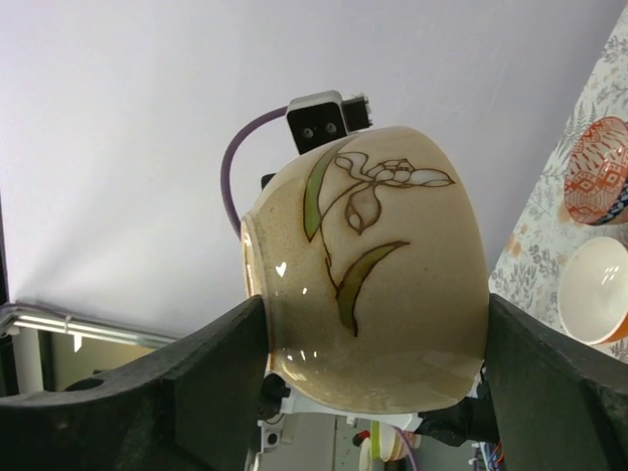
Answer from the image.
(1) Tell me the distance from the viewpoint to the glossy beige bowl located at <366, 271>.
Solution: 125 mm
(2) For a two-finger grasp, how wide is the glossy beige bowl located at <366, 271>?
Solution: 68 mm
